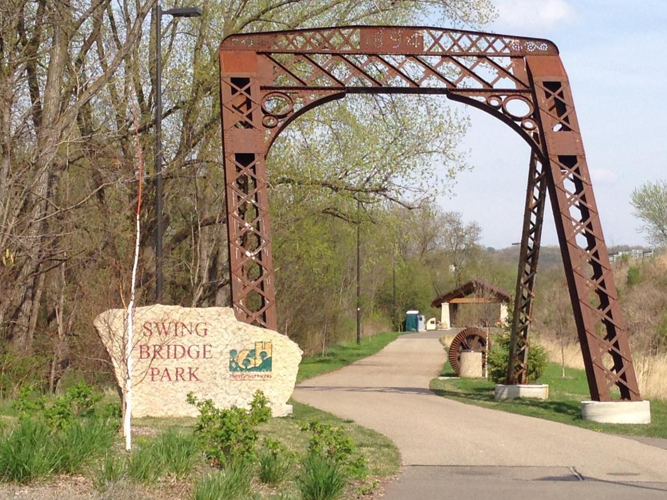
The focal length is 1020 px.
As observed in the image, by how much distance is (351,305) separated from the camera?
72.7 meters

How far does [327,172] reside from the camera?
2957cm

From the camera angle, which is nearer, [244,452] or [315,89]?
[244,452]

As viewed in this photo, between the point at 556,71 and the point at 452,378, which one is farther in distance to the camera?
the point at 452,378

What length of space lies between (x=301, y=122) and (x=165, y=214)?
5.18 m

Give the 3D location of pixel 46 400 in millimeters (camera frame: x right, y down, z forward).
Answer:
(-3723, 1955, 13315)

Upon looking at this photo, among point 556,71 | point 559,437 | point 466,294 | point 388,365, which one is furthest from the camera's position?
point 466,294

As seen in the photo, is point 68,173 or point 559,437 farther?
point 68,173

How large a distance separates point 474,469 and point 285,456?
2.71m

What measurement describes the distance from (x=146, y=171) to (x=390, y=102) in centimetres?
742

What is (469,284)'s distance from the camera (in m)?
62.0

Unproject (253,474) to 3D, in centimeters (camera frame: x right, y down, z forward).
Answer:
(-77, 217, 990)

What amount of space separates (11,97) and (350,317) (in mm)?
54495

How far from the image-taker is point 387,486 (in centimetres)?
1066

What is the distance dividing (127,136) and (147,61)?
14.2 feet

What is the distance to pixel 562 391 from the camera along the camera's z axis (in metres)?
26.0

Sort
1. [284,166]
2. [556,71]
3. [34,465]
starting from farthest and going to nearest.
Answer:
[284,166] > [556,71] > [34,465]

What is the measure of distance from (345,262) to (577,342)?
68.0ft

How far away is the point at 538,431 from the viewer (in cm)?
1579

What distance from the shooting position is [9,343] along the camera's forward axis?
2122cm

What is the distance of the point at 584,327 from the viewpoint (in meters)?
17.3

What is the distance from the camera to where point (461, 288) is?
226ft

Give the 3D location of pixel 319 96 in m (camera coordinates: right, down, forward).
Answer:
(-0.27, -2.89, 19.26)
